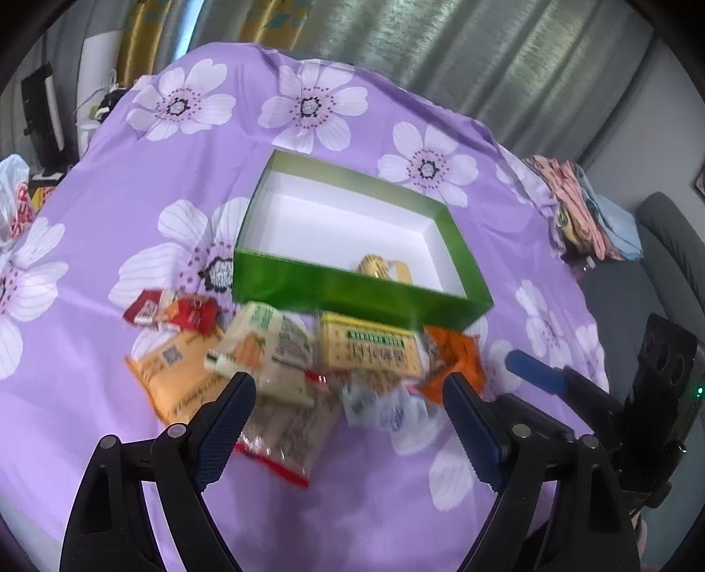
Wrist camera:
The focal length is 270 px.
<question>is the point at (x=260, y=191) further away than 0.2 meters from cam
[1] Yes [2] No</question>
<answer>1</answer>
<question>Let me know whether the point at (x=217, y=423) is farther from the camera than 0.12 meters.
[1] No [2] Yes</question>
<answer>1</answer>
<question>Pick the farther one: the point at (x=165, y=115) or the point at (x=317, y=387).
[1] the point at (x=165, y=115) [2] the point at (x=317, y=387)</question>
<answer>1</answer>
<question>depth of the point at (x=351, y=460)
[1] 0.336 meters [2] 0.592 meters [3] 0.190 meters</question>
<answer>3</answer>
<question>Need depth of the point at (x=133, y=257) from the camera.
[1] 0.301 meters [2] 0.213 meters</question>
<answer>2</answer>
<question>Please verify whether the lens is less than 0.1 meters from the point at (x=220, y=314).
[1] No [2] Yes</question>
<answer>1</answer>
